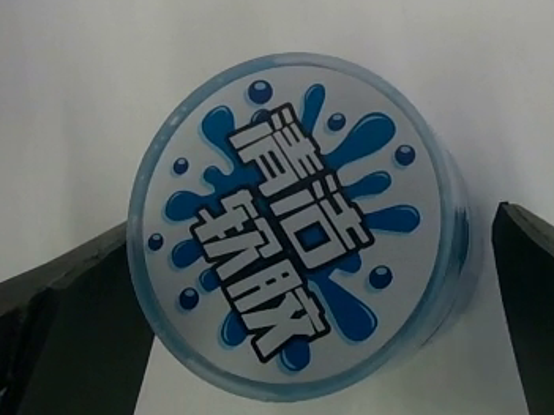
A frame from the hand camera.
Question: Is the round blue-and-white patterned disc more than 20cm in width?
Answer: nope

